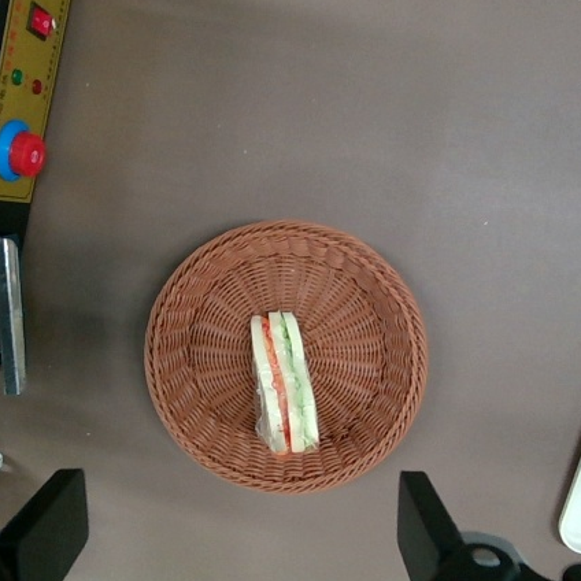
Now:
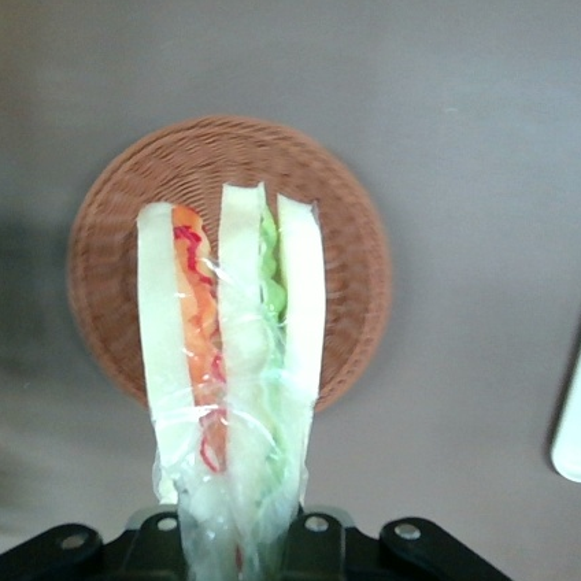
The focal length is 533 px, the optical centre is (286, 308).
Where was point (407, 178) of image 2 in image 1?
[445, 278]
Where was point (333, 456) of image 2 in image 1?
[362, 517]
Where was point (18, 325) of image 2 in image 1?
[88, 380]
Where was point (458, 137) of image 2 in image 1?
[491, 247]
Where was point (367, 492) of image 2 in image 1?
[390, 552]
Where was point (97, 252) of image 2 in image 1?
[171, 325]
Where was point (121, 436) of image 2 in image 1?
[170, 486]
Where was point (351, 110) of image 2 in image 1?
[401, 218]
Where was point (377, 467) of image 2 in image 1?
hidden
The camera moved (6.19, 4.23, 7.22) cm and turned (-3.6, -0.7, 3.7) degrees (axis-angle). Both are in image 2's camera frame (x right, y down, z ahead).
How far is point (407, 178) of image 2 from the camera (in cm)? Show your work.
In image 1: (445, 278)
Lens distortion: small
Without the rotation = (445, 278) rotated by (3.6, 0.7, -3.7) degrees = (450, 234)
Shift in y = 234 − 178 = 56 px
Pixels from centre = 234 − 308 = -74 px
Depth = (focal length × move down − pixels from centre × move ahead) / shift = (533 × 4.23 − (-74) × 7.22) / 56 = (2254.59 − (-534.28)) / 56 = 2788.87 / 56 = 49.8 cm
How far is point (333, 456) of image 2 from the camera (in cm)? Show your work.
In image 1: (362, 517)
Lens distortion: small
Without the rotation = (362, 517) rotated by (3.6, 0.7, -3.7) degrees = (379, 474)
Shift in x = 379 − 333 = 46 px
Pixels from centre = 379 − 286 = 93 px
Depth = (focal length × move right − pixels from centre × move ahead) / shift = (533 × 6.19 − 93 × 7.22) / 46 = (3299.27 − 671.46) / 46 = 2627.81 / 46 = 57.1 cm
